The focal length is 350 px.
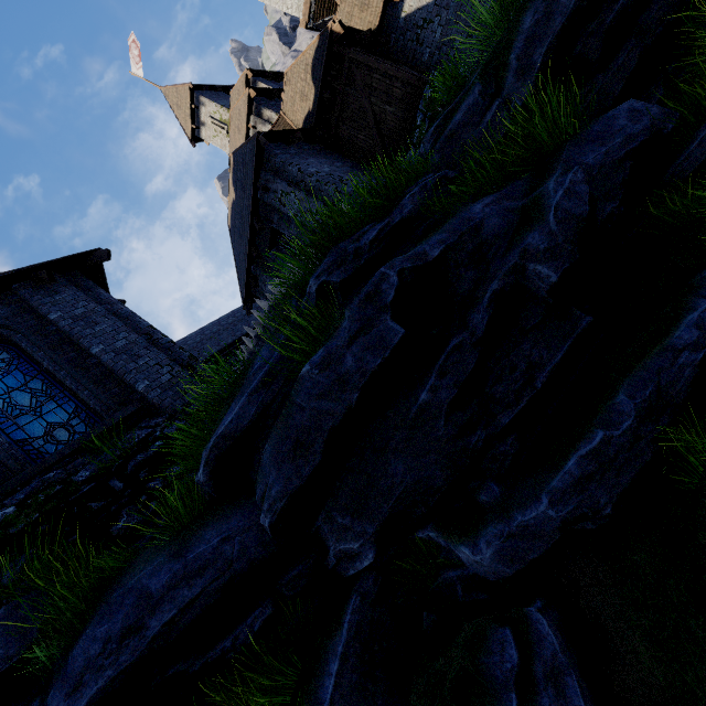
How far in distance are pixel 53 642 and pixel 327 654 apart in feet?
9.60

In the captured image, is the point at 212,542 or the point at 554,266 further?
the point at 212,542

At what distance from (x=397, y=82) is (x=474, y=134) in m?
8.31

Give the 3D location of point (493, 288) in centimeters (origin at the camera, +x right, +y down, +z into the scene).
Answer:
(141, -65, 354)

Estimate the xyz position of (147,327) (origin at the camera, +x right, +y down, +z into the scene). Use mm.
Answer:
(-5295, -667, 9086)

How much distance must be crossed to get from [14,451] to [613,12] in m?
11.2

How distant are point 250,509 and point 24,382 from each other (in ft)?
22.8

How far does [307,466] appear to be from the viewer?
343cm

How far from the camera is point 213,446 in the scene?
4.17 m

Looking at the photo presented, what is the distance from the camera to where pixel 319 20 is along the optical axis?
34688mm

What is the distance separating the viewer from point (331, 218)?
4980mm

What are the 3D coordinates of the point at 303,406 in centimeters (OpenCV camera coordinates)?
(-48, 52, 345)

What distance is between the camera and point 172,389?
25.6 feet

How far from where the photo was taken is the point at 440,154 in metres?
5.63

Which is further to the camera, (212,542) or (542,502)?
(212,542)

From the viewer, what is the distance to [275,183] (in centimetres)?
1206

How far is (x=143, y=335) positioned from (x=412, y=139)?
10170 mm

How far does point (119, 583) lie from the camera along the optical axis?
4012mm

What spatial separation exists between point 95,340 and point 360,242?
7.13 meters

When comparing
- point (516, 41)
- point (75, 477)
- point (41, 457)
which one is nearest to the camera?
point (516, 41)

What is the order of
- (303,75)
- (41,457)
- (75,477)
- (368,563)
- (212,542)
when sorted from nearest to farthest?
(368,563), (212,542), (75,477), (41,457), (303,75)

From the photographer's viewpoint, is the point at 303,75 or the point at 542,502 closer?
the point at 542,502

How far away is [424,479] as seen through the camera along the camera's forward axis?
11.3 ft
